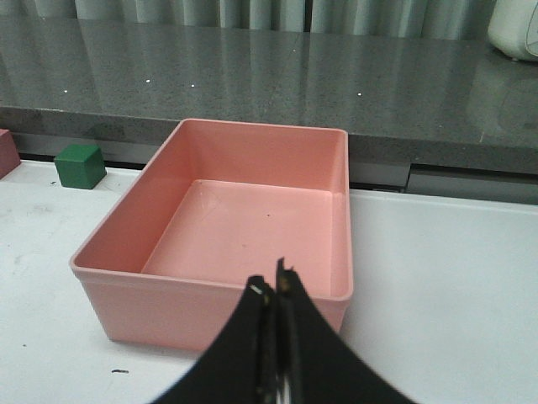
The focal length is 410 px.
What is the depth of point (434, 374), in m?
0.381
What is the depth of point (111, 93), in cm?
70.4
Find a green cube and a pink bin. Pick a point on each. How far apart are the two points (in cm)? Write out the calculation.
Green cube: at (79, 163), depth ≈ 60.2 cm
Pink bin: at (232, 197), depth ≈ 60.6 cm
Difference across the image ≈ 22.5 cm
Depth difference = 60.6 - 60.2 = 0.4 cm
Distance = √(difference across the image² + depth difference²) = √(22.5² + 0.4²) = 22.5 cm
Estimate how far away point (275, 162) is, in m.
0.613
